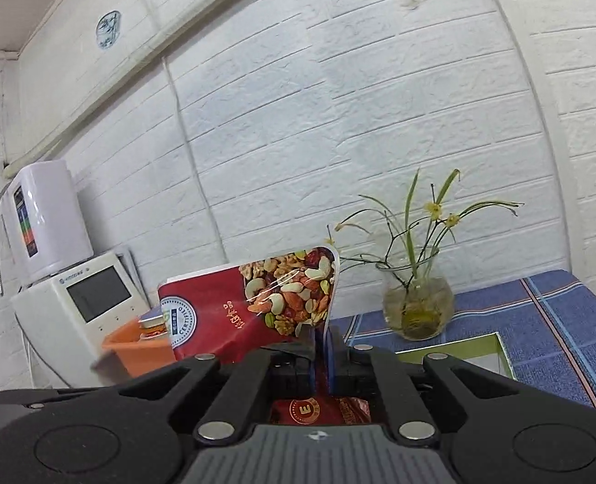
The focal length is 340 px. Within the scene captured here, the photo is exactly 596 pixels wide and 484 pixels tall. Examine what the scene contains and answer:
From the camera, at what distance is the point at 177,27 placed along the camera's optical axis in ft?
1.916

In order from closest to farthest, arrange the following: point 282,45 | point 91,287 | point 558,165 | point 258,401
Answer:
point 258,401, point 558,165, point 282,45, point 91,287

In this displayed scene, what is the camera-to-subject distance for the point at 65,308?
0.635 metres

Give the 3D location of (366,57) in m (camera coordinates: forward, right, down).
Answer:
(0.526, 0.114, -0.322)

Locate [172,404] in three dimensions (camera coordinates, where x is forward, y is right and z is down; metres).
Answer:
(0.066, -0.028, 0.035)

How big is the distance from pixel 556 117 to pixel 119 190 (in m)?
0.976

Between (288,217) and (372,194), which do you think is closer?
(372,194)

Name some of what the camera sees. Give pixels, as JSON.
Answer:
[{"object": "round glass vase", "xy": [417, 305]}]

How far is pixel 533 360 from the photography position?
30.8cm

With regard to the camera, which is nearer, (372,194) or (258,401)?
(258,401)

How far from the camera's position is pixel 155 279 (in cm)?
82.5

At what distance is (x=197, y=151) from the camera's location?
0.690 metres

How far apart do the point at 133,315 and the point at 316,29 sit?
76.2 centimetres

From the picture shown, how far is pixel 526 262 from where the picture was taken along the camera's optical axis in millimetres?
508

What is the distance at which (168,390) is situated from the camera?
80 millimetres

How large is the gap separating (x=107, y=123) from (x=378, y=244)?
2.439 feet

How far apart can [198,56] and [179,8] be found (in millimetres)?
152

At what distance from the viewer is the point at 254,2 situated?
0.562 metres
